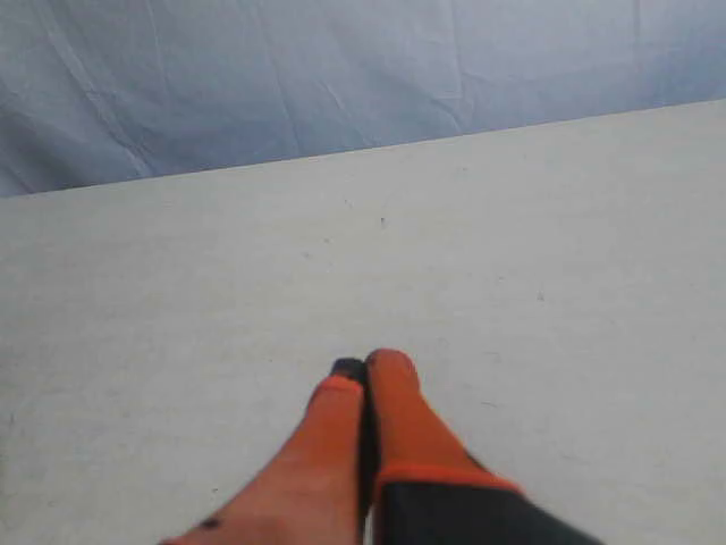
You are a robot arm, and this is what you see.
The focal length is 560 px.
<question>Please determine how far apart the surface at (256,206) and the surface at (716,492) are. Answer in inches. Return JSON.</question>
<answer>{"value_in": 18.8}</answer>
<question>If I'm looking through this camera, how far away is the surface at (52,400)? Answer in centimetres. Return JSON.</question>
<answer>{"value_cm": 40.8}</answer>
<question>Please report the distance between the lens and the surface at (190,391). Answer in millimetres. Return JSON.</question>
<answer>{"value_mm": 391}</answer>
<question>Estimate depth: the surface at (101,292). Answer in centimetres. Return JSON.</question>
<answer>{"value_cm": 52.0}</answer>
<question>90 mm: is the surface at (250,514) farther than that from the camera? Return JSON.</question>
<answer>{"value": false}</answer>
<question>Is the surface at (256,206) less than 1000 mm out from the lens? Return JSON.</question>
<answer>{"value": true}</answer>
